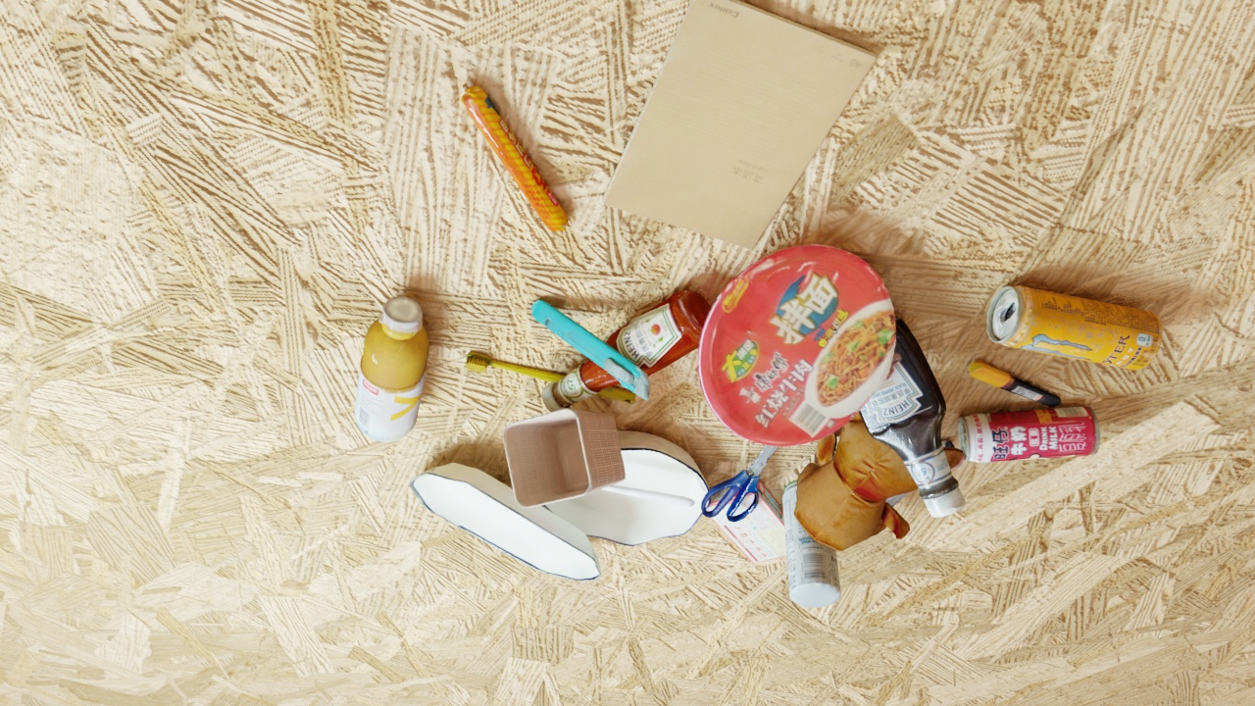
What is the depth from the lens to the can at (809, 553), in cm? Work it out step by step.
Opposite edges: (796, 481), (807, 607)
Physical size parallel to the image plane ≈ 15.0 cm
Apparent size = sqrt((807 - 796)^2 + (607 - 481)^2) = 126 px
Focal length ≈ 900 px
Distance = focal length * physical size / apparent size = 900 * 15.0 / 126 = 107.1 cm
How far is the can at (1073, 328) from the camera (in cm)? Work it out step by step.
Opposite edges: (987, 310), (1160, 345)
Physical size parallel to the image plane ≈ 16.6 cm
Apparent size = sqrt((1160 - 987)^2 + (345 - 310)^2) = 177 px
Distance = focal length * physical size / apparent size = 900 * 16.6 / 177 = 84.4 cm
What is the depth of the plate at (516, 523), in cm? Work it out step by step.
Opposite edges: (415, 477), (599, 575)
Physical size parallel to the image plane ≈ 26.0 cm
Apparent size = sqrt((599 - 415)^2 + (575 - 477)^2) = 208 px
Distance = focal length * physical size / apparent size = 900 * 26.0 / 208 = 112.5 cm
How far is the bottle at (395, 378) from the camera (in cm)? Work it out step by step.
Opposite edges: (403, 295), (383, 441)
Physical size parallel to the image plane ≈ 15.4 cm
Apparent size = sqrt((403 - 383)^2 + (441 - 295)^2) = 147 px
Distance = focal length * physical size / apparent size = 900 * 15.4 / 147 = 94.3 cm
